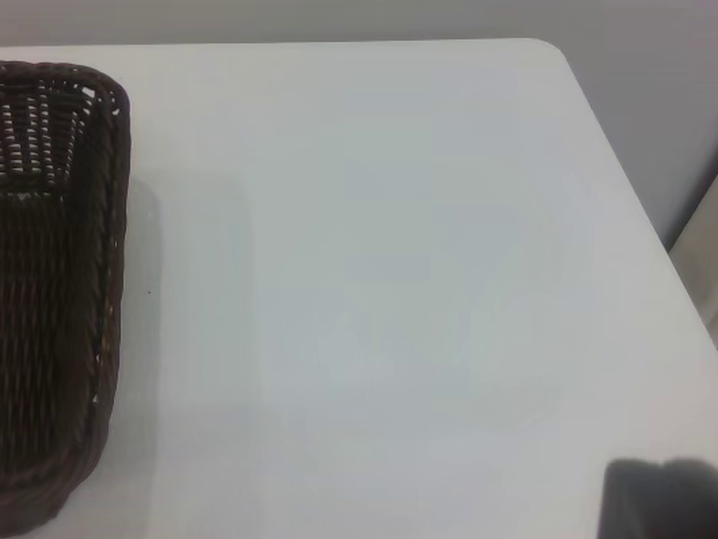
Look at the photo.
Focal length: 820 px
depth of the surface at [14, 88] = 50 cm
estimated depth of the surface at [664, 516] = 10 cm
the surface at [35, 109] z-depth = 51 cm
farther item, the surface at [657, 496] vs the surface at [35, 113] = the surface at [35, 113]
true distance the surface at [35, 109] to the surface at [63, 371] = 17 cm
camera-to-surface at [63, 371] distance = 45 cm
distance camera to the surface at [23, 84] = 50 cm
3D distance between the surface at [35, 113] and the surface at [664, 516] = 48 cm
